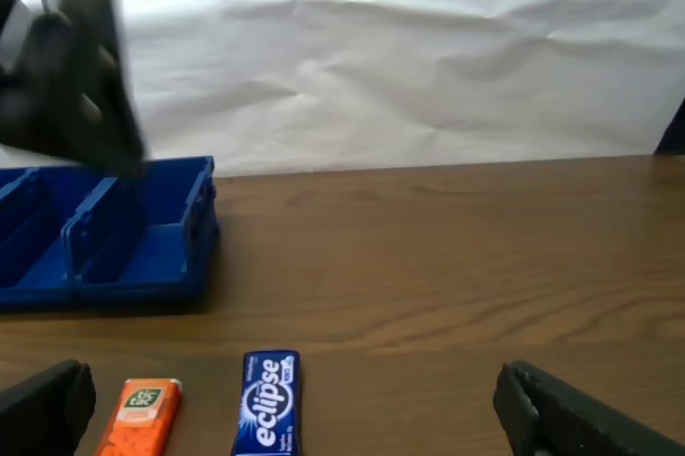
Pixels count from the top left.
Of left or right, which half of the picture lacks the part of the orange box seen at [134, 440]?
Options: left | right
Answer:
right
In photo terms, if a rope tied to the orange box seen at [134, 440] is pulled leftwards, does the orange box seen at [134, 440] move away from the centre or toward the centre?
Options: away from the centre | toward the centre
Answer:
away from the centre
